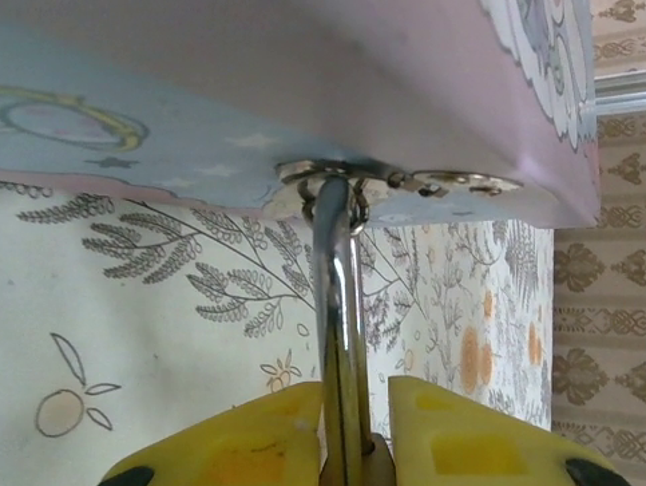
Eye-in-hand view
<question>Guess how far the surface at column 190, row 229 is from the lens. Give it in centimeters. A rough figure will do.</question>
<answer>Approximately 12 centimeters</answer>
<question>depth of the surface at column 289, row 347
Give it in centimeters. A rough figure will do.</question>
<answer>Approximately 15 centimeters</answer>
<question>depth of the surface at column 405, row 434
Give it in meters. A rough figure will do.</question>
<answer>Approximately 0.07 meters</answer>
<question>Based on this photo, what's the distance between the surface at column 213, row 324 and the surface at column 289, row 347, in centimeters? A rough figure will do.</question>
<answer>Approximately 3 centimeters</answer>
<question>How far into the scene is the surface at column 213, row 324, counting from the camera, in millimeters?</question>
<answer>Approximately 126 millimeters</answer>
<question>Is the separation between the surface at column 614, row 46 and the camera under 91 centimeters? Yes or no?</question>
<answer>Yes</answer>
